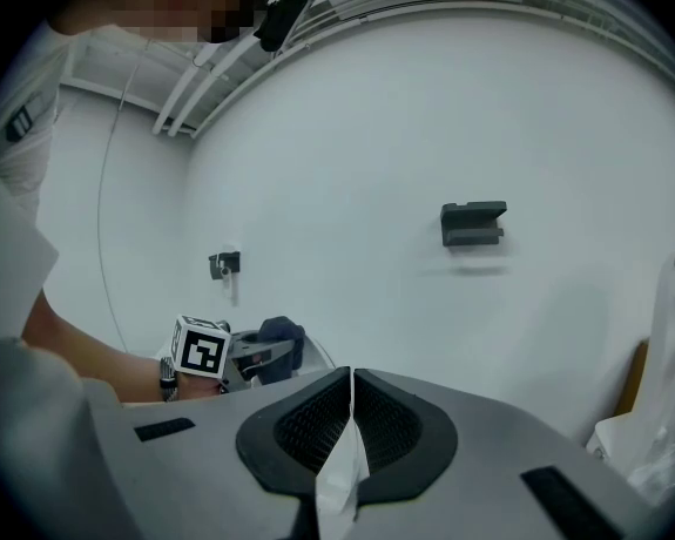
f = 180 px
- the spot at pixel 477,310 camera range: 41.9 cm
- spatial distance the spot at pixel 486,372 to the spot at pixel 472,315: 19.8 cm
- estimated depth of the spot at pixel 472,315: 42.5 cm
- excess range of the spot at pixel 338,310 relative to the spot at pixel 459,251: 17.5 cm
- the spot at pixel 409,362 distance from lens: 50.3 cm
